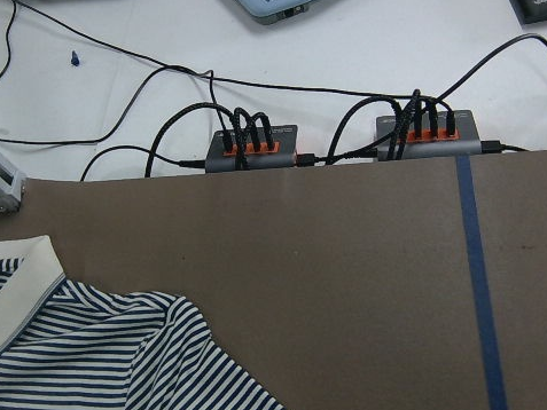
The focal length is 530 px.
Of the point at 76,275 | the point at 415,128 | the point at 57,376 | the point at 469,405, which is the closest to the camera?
the point at 469,405

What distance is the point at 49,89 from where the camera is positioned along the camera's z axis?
2.298 feet

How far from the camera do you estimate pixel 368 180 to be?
0.420m

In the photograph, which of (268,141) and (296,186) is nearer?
(296,186)

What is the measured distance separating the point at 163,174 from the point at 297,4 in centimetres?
27.1

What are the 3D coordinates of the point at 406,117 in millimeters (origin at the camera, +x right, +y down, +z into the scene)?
(115, -76, 463)

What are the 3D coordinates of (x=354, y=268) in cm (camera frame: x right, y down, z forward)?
(5.9, 4.6, 38.7)

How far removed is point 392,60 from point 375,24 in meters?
0.063

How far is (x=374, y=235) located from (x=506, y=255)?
0.089 metres

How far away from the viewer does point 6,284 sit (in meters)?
0.419

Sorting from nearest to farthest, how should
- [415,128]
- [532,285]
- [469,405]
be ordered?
[469,405], [532,285], [415,128]

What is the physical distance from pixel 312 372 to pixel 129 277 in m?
0.164

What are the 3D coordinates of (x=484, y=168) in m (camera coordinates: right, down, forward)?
(0.158, -0.027, 0.405)

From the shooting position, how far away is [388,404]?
1.110 ft

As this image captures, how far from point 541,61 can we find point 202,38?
40.3cm

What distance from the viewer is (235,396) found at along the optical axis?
0.358m

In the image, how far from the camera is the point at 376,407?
0.339 metres

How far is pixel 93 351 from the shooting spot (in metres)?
0.390

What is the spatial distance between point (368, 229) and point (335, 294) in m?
0.056

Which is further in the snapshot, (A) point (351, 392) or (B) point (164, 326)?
(B) point (164, 326)

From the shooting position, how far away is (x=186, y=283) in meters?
0.407

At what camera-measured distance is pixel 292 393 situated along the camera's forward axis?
1.157ft

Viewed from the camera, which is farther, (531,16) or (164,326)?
(531,16)
